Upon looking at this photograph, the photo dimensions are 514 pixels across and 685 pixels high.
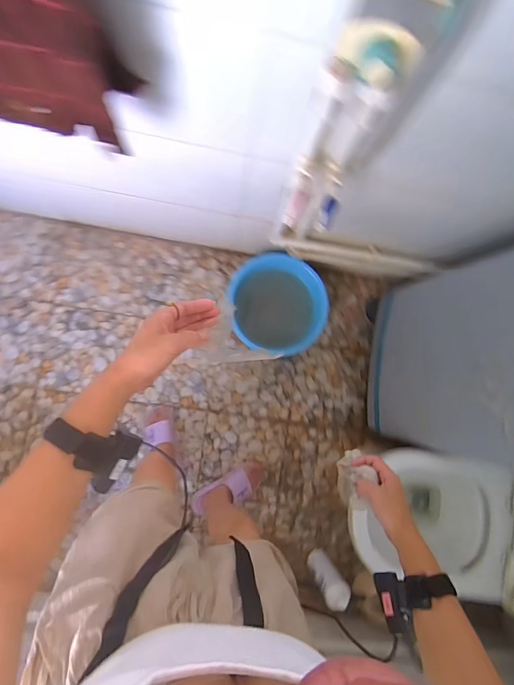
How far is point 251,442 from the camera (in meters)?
1.417

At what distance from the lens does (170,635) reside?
29.3cm

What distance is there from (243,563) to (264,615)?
113mm

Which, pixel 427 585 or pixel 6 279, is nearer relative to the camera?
pixel 427 585

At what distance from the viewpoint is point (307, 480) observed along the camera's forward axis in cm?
145.5

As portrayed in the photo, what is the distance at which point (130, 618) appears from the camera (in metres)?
0.446

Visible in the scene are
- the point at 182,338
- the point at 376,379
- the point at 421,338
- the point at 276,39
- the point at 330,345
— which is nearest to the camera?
the point at 182,338

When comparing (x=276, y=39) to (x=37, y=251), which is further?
(x=37, y=251)

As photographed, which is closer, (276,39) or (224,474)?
(276,39)

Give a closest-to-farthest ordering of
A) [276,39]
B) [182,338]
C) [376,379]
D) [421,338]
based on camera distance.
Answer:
[182,338] → [276,39] → [421,338] → [376,379]

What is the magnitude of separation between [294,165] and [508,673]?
64.91 inches

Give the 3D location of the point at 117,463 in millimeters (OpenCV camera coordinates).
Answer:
(-160, 139, 422)

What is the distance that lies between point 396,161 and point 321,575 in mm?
1404

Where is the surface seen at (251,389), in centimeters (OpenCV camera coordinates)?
(-2.0, 18.3, 144.5)

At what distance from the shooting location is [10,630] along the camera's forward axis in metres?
0.252

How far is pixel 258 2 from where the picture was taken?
552mm

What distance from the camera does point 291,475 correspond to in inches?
57.21

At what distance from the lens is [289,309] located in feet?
4.767

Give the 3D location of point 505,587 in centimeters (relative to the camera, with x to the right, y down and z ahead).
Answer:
(70.7, 69.5, 105.0)

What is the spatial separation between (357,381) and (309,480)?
44.3cm

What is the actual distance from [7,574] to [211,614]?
26.7 centimetres

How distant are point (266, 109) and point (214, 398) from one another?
3.244ft

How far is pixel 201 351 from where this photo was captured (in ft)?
4.650
